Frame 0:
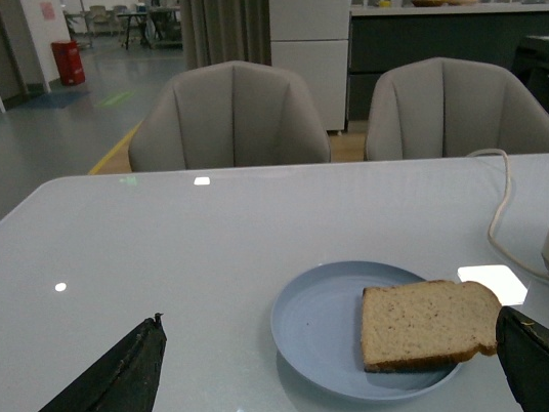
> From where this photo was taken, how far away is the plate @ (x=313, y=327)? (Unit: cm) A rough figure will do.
44 centimeters
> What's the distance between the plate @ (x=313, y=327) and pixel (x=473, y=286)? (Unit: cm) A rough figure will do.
17 centimeters
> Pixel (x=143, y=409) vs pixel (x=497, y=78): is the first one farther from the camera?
no
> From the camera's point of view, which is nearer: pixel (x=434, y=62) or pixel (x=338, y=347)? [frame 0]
pixel (x=338, y=347)
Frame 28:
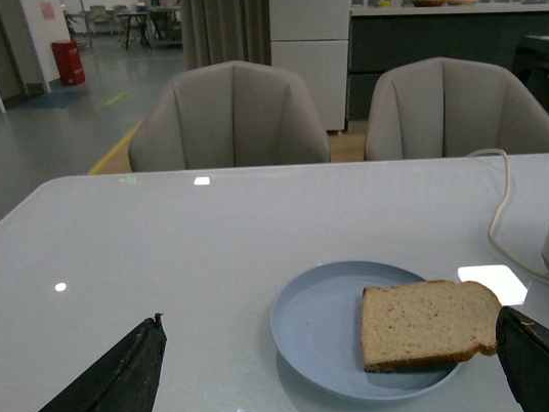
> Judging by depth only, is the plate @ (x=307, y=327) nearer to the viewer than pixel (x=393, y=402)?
no
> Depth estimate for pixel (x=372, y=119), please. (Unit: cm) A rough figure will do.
98 centimeters
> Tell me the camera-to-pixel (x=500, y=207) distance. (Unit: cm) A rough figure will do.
66 centimeters
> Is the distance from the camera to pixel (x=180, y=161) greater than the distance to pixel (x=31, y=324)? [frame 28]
yes
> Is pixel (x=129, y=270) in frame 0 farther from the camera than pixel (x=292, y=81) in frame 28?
no
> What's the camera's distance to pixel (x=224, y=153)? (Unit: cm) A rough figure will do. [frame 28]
106 centimeters
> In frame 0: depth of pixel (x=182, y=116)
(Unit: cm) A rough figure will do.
103 centimeters
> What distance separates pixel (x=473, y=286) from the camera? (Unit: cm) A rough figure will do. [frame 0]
41 centimeters
